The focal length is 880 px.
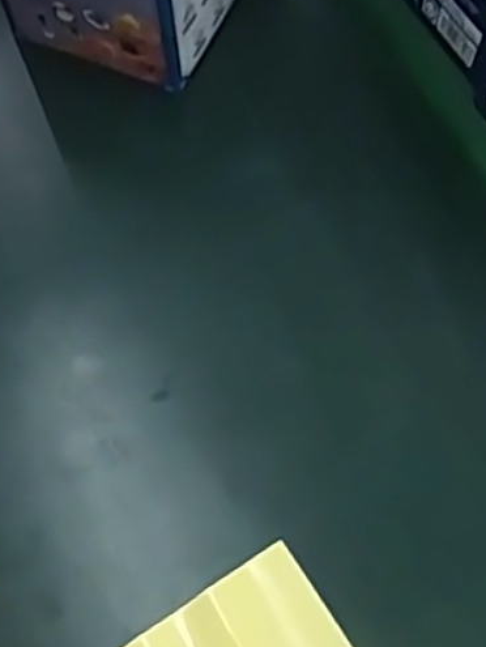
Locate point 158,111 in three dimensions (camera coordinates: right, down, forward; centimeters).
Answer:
(-3.6, -9.2, 37.6)

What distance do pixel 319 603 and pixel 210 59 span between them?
22.6 centimetres

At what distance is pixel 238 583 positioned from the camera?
11.09 inches

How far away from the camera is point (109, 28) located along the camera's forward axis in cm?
35.0

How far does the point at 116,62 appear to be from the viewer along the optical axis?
1.202 ft

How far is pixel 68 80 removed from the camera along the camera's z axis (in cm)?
38.3

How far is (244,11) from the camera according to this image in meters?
0.382

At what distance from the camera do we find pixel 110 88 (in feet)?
1.242

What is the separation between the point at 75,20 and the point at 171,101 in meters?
0.051

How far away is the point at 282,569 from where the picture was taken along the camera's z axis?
28.4 centimetres

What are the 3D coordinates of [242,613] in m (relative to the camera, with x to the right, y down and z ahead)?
(0.000, 0.089, 0.279)

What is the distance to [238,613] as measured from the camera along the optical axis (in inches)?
10.98

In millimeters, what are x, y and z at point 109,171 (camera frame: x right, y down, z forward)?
(-58, -67, 384)

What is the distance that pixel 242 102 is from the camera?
0.371 meters
